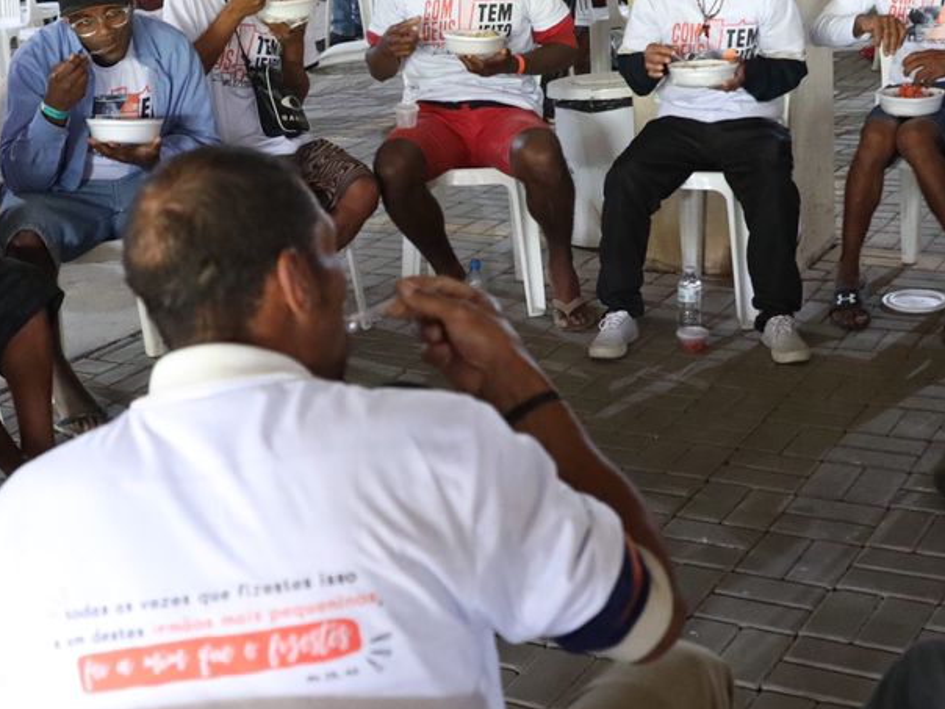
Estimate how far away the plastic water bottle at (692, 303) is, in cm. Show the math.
Endpoints: (683, 265), (695, 352)
Real span ~ 27.8 cm
Apparent span = sqrt((695 - 683)**2 + (352 - 265)**2) = 88 px
Focal length ~ 1570 px
Depth = focal length * real span / apparent span = 1570 * 27.8 / 88 = 496.0 cm
